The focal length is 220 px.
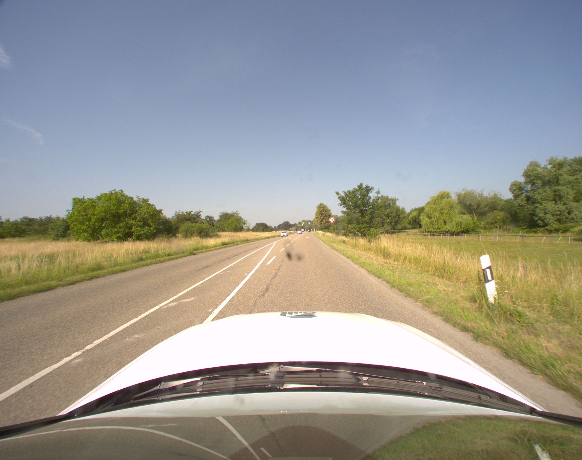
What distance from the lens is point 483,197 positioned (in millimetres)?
76648

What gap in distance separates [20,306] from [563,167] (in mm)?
86516

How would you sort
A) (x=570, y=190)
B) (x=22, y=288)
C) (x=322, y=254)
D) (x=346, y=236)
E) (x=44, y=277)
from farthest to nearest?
(x=570, y=190)
(x=346, y=236)
(x=322, y=254)
(x=44, y=277)
(x=22, y=288)

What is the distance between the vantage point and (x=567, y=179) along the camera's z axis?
52.5 m

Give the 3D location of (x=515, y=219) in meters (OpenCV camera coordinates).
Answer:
(65.16, -2.63, 64.44)

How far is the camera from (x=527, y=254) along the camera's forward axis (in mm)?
22924

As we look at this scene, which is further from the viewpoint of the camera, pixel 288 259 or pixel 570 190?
pixel 570 190

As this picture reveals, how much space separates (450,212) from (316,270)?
7116 centimetres

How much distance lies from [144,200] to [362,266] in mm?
33151

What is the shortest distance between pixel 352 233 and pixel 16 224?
225ft

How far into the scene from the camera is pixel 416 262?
8.59 m

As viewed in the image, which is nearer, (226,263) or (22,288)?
(22,288)

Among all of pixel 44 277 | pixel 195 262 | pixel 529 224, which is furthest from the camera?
pixel 529 224

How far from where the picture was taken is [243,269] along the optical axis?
8.73 metres

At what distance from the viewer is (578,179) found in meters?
50.7

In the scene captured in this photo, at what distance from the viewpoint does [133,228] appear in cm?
2937

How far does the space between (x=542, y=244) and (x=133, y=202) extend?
57066 mm

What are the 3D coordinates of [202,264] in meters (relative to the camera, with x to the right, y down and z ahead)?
(-4.45, 1.68, 10.46)

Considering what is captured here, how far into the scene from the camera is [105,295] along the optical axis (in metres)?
5.51

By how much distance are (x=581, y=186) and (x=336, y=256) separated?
74.5 metres

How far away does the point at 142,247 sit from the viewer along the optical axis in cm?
2244

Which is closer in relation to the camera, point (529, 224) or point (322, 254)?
point (322, 254)

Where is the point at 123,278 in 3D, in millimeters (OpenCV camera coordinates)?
(-5952, 1712, 7534)
